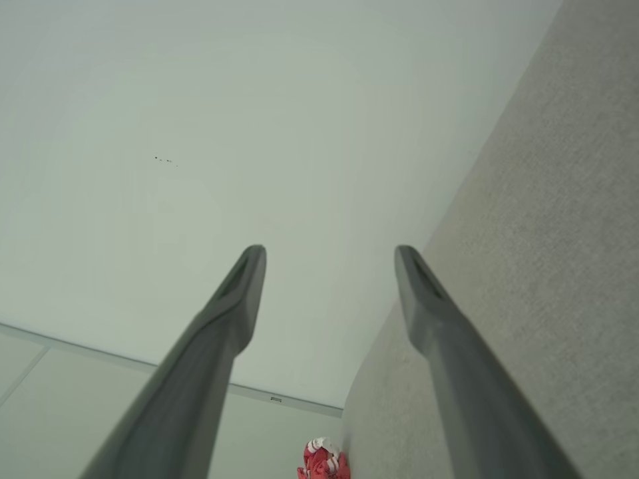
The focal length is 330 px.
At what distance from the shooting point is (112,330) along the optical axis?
3.556 feet

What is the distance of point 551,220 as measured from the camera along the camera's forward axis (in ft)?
0.755

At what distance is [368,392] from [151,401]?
55.7 cm

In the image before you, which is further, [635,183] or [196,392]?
[635,183]

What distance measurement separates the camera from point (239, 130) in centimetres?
60.9

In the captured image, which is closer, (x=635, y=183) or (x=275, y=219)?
(x=635, y=183)

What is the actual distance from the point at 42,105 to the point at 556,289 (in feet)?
2.879

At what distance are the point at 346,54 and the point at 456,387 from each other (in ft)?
1.799

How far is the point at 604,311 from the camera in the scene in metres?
0.173

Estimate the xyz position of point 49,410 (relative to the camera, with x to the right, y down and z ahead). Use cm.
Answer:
(-73.0, 46.4, 86.3)

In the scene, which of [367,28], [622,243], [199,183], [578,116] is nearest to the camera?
[622,243]

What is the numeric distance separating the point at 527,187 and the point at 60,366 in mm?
1259

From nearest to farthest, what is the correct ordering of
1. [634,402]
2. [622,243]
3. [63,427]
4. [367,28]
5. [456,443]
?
[456,443], [634,402], [622,243], [367,28], [63,427]

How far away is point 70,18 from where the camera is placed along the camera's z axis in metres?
0.533

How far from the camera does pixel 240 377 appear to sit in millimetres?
1134

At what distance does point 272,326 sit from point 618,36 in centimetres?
90.3

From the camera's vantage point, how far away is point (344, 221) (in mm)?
691

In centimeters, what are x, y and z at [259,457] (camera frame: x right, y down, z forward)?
(-18.9, 68.5, 101.9)

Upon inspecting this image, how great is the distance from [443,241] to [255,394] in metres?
1.017

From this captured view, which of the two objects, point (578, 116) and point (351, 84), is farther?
point (351, 84)

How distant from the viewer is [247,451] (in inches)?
40.28

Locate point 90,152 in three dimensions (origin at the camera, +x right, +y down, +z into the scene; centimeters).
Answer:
(-48.2, -18.4, 68.2)

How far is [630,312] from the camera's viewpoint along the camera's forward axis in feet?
0.521
